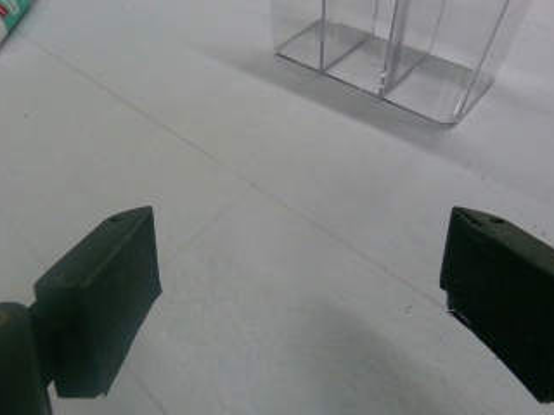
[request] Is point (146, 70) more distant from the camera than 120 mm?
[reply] yep
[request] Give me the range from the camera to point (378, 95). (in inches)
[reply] 8.8 in
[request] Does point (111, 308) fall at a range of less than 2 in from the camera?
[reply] nope
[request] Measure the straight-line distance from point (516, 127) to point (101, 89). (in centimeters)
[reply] 24.9 cm
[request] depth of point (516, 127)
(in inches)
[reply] 7.9 in
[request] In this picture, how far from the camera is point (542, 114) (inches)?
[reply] 8.1 in
